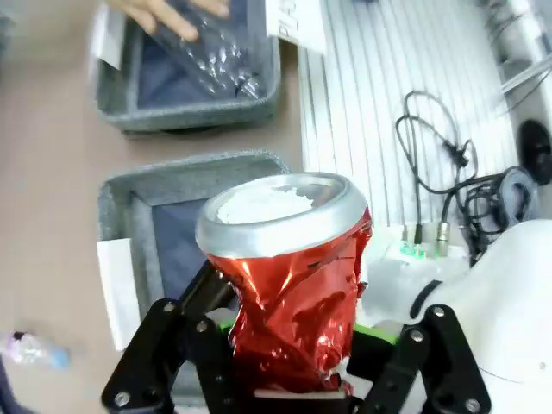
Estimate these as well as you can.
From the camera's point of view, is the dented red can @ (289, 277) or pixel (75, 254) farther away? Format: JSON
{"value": "pixel (75, 254)"}

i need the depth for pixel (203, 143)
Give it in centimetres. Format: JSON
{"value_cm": 40.7}

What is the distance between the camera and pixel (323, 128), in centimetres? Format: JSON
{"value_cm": 55.4}

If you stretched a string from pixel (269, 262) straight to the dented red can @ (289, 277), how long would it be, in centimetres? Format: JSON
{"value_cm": 0.8}

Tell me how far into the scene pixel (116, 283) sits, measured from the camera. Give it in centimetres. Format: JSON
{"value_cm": 32.5}

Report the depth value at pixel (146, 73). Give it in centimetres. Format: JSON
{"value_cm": 40.4}

